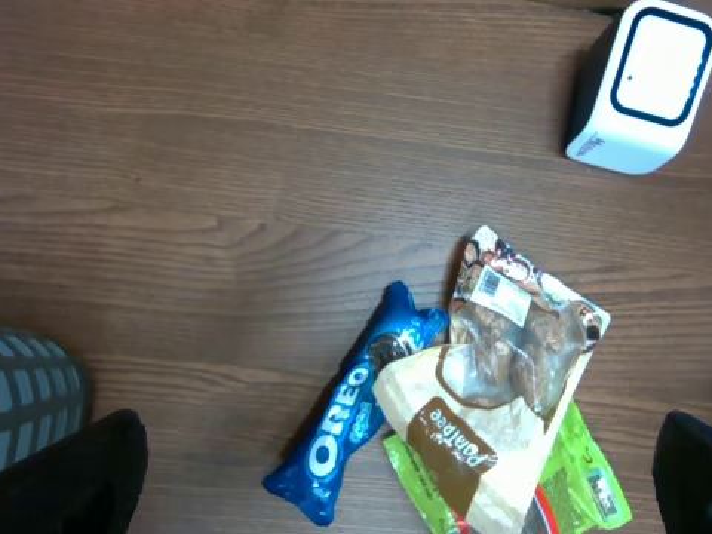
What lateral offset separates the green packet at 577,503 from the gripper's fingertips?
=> Right: 16 cm
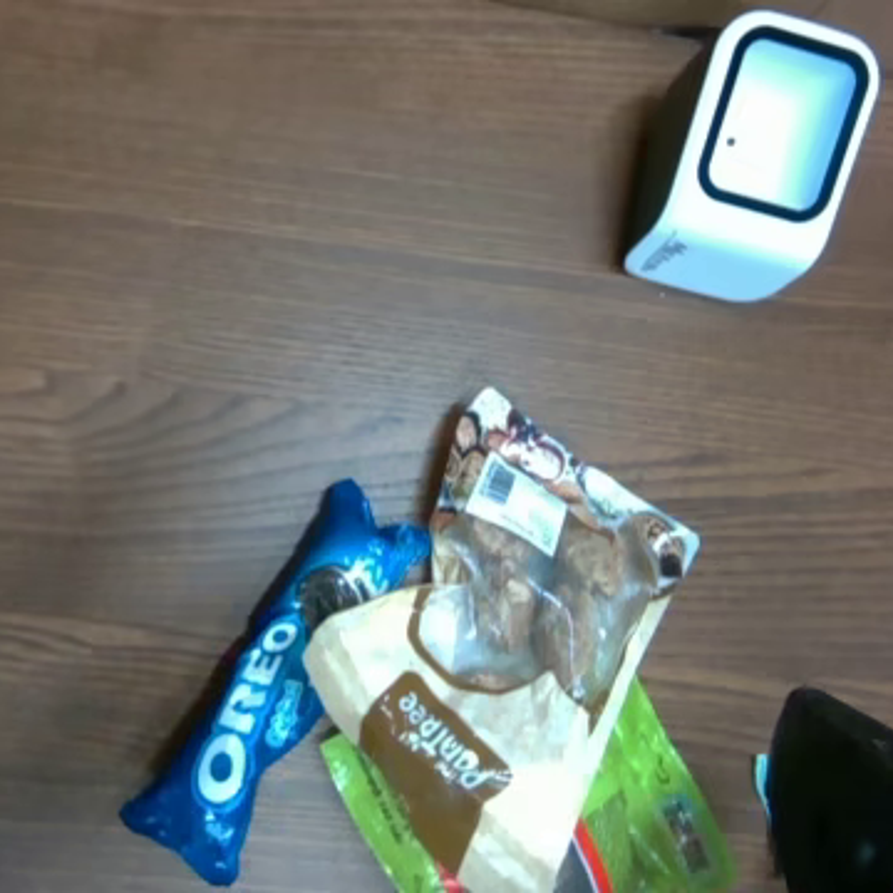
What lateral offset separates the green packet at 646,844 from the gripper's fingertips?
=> Right: 16 cm
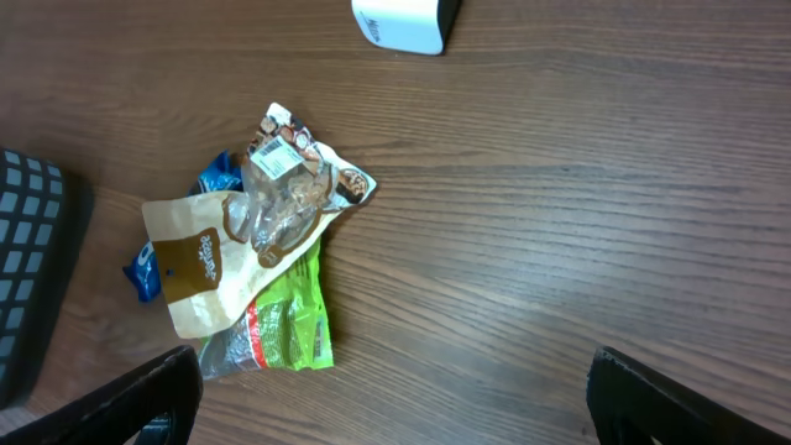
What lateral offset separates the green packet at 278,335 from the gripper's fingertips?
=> Left: 11 cm
